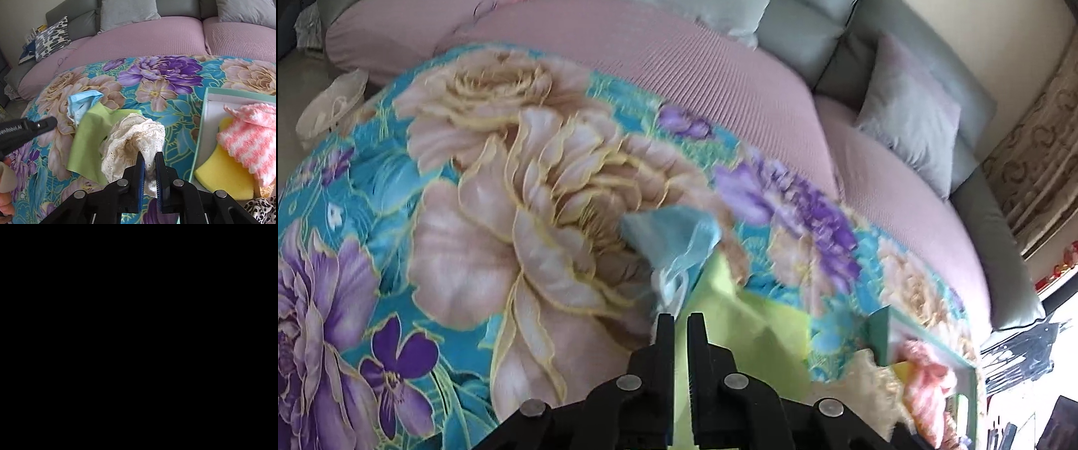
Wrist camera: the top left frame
### Please give distance of pixel <200, 90> from the floral blanket at <168, 99>.
About 6.3cm

### Distance from the pink-and-white striped fuzzy cloth at <256, 140> to the yellow sponge at <220, 174>?
About 5.8cm

### distance camera the yellow sponge at <220, 174>
About 11.9cm

### Camera distance of the pink-and-white striped fuzzy cloth at <256, 140>?
About 11.1cm

### Which is closer to where the photo was taken from, the shallow teal-rimmed box at <200, 140> or the floral blanket at <168, 99>?
The shallow teal-rimmed box

### Compute the depth of pixel <127, 60> in camera coordinates.
About 40.6cm

### Is the distance from the camera to pixel <235, 82> smaller than the distance from the camera to pixel <201, 159>? Answer yes or no.
No

### How far off is pixel <241, 136> from whoever took this picture?
About 12.3cm

